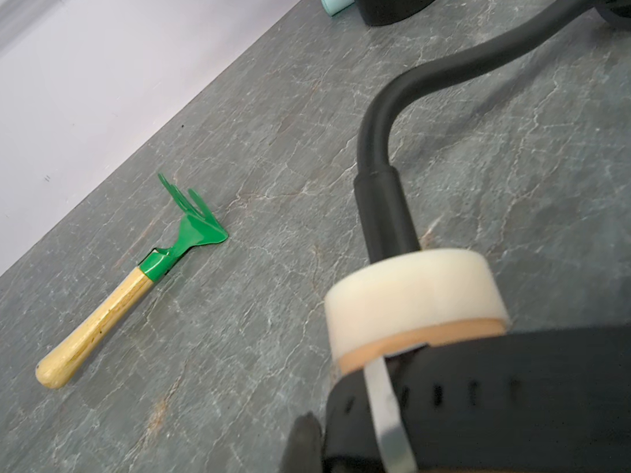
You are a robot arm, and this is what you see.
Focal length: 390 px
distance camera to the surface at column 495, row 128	21.7 cm
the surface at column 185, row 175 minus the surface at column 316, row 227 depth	13.6 cm
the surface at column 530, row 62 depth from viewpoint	23.1 cm
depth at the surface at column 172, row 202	36.5 cm
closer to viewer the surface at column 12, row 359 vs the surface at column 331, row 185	The surface at column 331, row 185
